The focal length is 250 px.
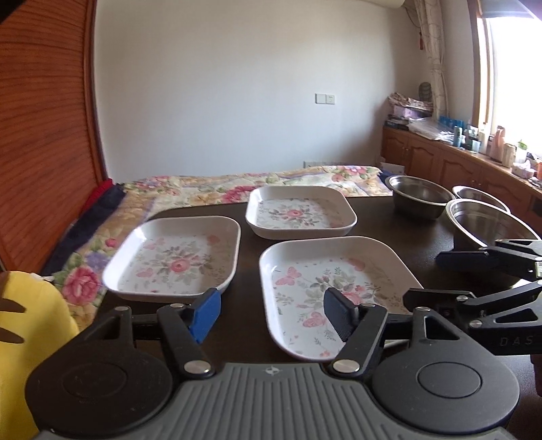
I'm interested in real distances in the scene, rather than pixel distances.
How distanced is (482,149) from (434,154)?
0.400 metres

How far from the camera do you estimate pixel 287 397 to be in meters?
0.049

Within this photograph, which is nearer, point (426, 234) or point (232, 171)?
point (426, 234)

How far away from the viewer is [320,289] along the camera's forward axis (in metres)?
0.235

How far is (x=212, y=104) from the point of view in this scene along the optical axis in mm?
1762

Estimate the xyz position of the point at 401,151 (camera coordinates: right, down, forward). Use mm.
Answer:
(1071, -714, 1864)

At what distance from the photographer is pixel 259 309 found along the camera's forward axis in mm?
224

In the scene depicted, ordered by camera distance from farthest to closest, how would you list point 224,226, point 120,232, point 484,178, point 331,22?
1. point 331,22
2. point 484,178
3. point 120,232
4. point 224,226

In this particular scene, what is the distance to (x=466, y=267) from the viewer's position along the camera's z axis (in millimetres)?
179

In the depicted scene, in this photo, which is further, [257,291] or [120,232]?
[120,232]

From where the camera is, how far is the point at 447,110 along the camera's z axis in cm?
156.9

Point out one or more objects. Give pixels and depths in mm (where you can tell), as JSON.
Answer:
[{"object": "yellow plush toy", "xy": [30, 342]}, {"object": "flowered bedspread", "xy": [237, 184], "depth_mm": 1234}, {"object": "small bowl", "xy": [481, 196]}]

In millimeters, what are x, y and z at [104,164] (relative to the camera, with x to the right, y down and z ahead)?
(-815, -347, 986)

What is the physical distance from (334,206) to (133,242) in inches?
11.90

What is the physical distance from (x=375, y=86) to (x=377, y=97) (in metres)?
0.115

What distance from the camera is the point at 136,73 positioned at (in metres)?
1.486

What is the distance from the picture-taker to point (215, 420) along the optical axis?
4.1cm

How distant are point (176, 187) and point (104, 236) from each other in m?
0.562
